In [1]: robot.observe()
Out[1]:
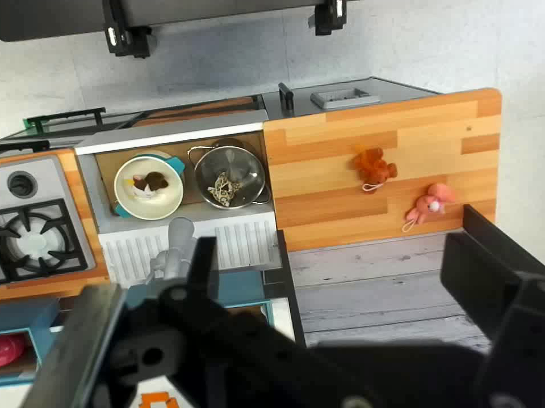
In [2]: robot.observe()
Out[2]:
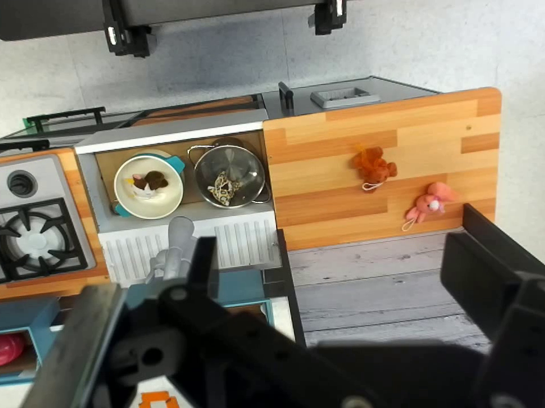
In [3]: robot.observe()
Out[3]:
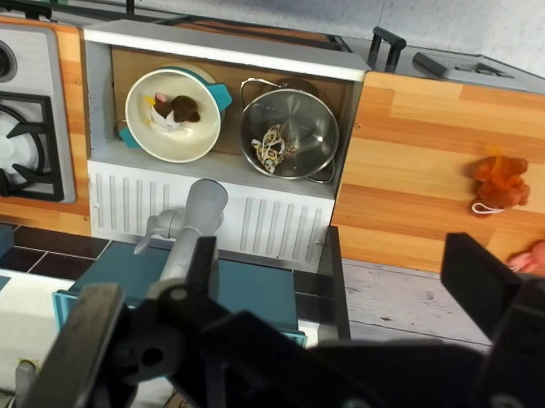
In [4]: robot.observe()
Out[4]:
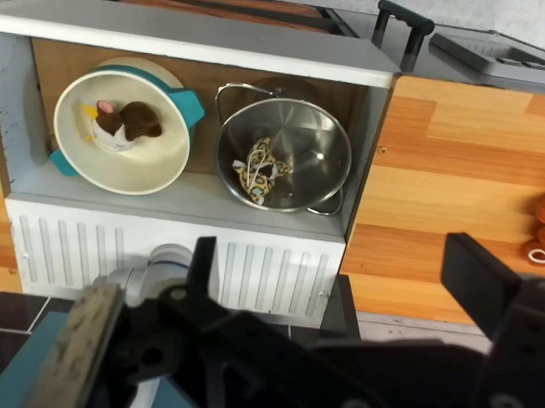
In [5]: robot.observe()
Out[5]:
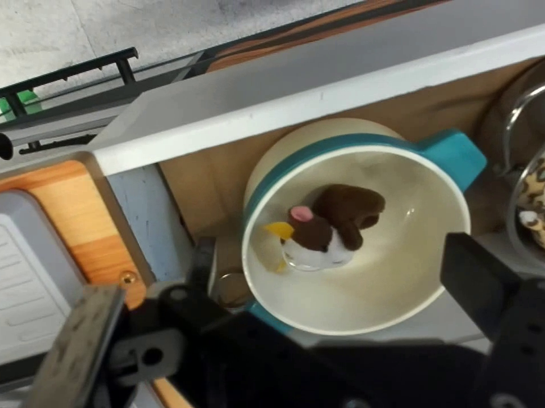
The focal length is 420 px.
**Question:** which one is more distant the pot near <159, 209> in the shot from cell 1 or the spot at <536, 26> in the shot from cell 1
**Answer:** The spot at <536, 26> in the shot from cell 1.

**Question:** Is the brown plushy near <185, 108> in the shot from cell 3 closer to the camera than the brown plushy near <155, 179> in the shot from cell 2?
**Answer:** Yes.

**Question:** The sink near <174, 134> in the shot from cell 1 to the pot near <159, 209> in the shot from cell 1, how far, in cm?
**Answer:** About 15.2 cm.

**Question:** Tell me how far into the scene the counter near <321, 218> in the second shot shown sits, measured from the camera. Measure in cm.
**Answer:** About 74.1 cm.

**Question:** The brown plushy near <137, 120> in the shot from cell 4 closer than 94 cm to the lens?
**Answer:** Yes.

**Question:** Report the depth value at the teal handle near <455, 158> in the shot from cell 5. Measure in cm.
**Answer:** About 20.8 cm.

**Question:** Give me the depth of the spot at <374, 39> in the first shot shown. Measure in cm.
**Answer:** About 121.0 cm.

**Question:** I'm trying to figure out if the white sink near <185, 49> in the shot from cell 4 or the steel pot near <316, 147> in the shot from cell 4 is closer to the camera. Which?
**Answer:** The white sink.

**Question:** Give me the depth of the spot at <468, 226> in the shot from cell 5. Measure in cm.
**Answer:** About 21.3 cm.

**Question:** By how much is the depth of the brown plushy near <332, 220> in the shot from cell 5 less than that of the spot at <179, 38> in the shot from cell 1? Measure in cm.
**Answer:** 94.2 cm.

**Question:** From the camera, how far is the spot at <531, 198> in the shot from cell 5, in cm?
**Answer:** About 24.5 cm.

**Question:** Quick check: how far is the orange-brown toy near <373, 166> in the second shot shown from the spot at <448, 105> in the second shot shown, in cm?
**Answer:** About 15.9 cm.

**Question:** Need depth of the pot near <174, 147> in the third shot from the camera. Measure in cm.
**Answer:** About 55.4 cm.

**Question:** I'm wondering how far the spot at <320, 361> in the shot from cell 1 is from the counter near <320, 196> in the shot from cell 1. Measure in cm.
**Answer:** About 65.2 cm.

